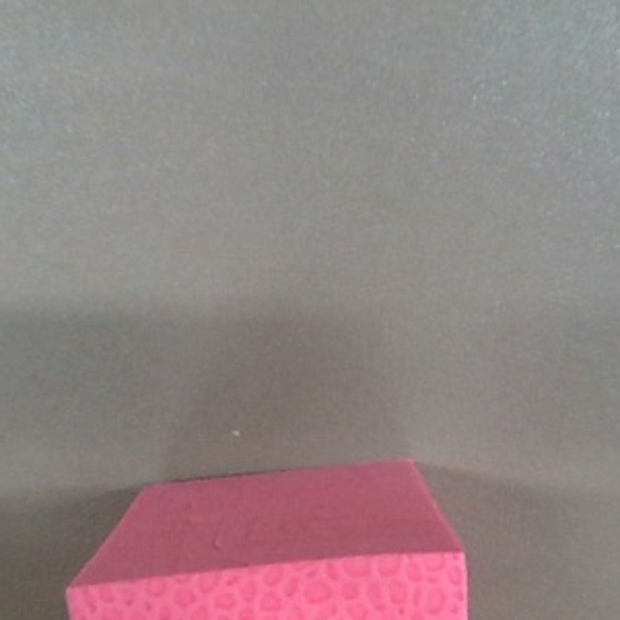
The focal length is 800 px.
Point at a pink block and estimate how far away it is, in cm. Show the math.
Location: (258, 606)
Endpoints: (71, 610), (466, 599)
Span in the image = √((466 − 71)² + (610 − 599)²) = 395 px
Real span ≈ 6.0 cm
Depth = focal length × real span / span in the image = 800 × 6.0 / 395 = 12.2 cm
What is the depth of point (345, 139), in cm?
16.2
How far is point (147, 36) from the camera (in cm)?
15.8
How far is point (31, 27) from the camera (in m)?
0.16
